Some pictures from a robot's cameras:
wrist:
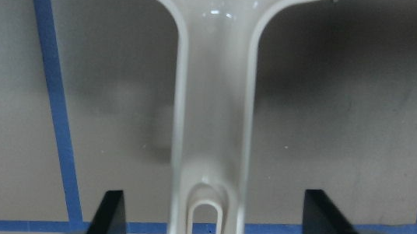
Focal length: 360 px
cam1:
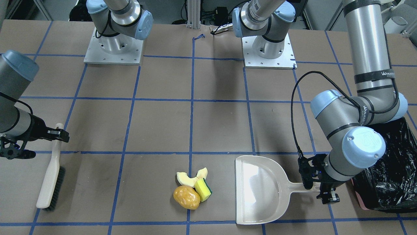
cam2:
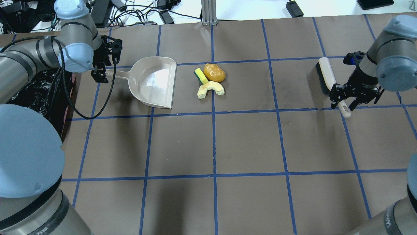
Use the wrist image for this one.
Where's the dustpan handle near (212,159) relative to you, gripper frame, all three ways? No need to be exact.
0 cm to the left, 2 cm up and 1 cm back
